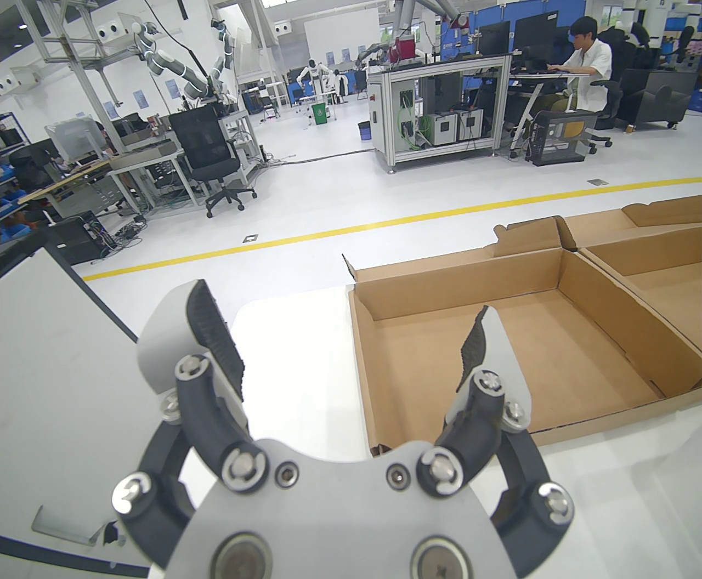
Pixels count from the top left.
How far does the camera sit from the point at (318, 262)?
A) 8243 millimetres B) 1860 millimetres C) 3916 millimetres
B
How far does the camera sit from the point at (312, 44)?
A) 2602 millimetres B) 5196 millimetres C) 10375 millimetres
B
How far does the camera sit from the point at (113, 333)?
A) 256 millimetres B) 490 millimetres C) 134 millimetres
B
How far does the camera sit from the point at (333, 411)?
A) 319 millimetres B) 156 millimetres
A
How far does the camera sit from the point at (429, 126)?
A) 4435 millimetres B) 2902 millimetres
B
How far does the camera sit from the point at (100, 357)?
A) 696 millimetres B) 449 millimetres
B
